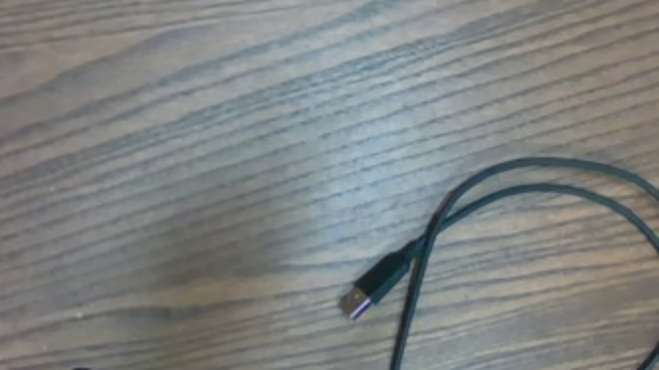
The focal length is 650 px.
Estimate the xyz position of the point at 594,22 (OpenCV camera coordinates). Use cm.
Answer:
(14.5, -8.9, 33.7)

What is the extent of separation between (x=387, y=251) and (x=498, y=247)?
0.059 meters

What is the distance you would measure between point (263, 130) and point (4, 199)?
0.387 ft

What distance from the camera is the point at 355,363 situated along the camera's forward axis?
0.324 metres

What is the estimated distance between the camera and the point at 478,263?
1.079ft

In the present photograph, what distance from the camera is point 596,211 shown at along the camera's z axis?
33.3 centimetres

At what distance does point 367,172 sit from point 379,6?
85mm

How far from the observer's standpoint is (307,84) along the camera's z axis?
1.073ft

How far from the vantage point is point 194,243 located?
32.2cm

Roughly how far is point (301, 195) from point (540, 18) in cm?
15.8

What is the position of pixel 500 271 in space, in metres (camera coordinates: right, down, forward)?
(0.090, 0.045, 0.329)

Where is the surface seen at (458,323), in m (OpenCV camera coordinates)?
(0.067, 0.071, 0.327)

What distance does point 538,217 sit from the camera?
332mm

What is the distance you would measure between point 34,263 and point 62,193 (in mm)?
33

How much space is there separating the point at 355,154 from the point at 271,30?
0.073 meters

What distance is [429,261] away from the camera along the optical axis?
32.7 centimetres

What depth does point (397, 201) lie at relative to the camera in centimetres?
32.8

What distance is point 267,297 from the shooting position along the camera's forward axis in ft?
1.059
